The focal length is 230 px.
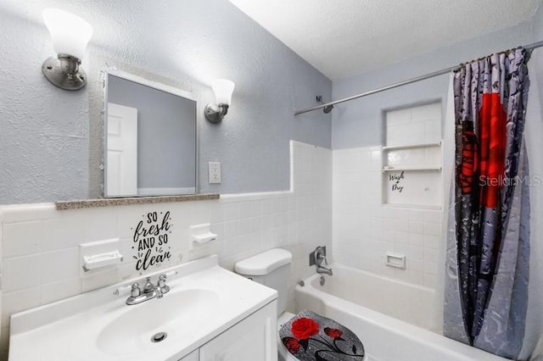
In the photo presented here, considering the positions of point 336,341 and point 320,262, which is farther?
point 320,262

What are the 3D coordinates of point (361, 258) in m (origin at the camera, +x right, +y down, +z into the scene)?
(0.85, 0.74, 2.15)

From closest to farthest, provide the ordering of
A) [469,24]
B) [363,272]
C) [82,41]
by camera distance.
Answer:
[82,41] < [469,24] < [363,272]

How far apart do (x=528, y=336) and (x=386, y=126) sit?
1614mm

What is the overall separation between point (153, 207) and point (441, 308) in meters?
1.60

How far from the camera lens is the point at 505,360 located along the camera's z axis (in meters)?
1.03

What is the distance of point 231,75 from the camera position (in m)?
1.37

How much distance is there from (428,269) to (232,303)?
171cm

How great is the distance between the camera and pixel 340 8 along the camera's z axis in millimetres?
1382

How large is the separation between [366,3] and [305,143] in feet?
3.26

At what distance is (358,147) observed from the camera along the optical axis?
7.14 feet

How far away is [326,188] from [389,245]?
0.74 m

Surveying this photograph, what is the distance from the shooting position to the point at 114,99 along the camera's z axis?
91 cm

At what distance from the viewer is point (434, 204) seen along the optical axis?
1.85m

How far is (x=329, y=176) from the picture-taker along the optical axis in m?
2.30

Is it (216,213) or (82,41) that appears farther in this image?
(216,213)

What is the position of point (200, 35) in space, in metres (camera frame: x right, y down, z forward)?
(-0.38, -0.78, 1.22)

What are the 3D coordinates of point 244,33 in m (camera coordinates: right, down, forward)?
(-0.17, -0.95, 1.46)

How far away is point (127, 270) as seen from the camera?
93cm

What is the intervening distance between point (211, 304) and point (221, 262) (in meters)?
0.35

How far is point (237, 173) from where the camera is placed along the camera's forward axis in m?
1.39

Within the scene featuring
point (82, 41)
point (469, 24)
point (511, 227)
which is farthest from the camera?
point (469, 24)

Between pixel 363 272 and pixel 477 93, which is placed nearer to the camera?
pixel 477 93
